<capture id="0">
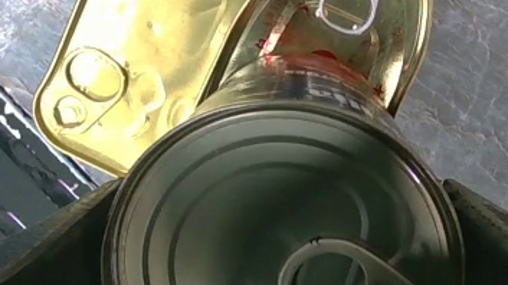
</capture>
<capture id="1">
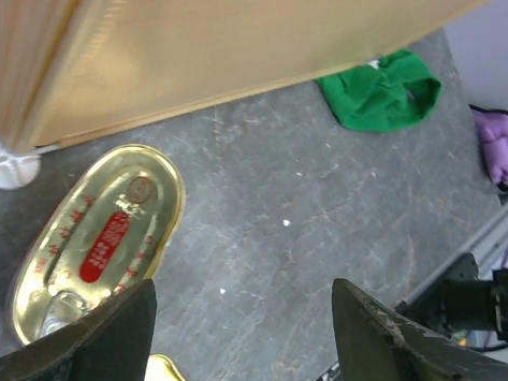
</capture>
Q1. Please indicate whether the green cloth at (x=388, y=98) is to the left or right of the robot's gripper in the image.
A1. Right.

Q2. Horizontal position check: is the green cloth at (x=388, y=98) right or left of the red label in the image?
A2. Right.

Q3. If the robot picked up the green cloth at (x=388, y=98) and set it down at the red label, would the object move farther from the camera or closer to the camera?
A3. Closer.

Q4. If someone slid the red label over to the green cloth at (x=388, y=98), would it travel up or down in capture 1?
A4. Up.

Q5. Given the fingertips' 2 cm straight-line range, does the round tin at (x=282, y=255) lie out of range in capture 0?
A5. Yes.

